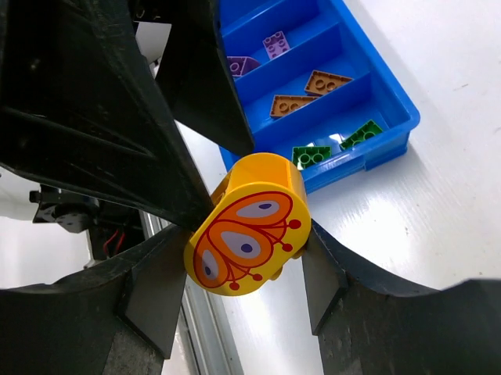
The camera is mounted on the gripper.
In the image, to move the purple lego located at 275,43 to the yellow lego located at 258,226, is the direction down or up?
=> down
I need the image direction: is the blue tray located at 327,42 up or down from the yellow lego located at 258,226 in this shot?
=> up
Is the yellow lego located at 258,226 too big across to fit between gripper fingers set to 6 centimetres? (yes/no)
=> no
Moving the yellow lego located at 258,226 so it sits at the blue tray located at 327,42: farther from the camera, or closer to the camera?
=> farther
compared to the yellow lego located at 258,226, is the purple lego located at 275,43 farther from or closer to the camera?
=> farther
